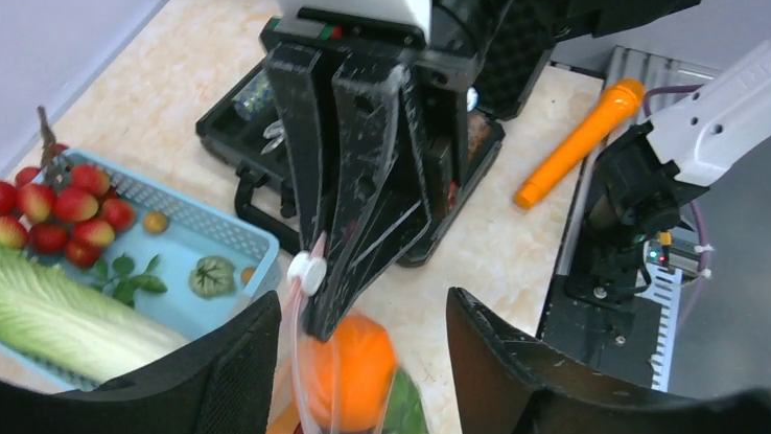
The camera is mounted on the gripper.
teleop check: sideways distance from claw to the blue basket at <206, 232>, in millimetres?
Estimate: 189 millimetres left.
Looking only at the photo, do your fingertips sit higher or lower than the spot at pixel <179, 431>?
The fingertips are higher in the photo.
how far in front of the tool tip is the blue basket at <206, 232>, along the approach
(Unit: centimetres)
Approx. 27.0 centimetres.
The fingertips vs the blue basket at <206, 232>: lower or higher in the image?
In the image, the fingertips appear lower than the blue basket at <206, 232>.
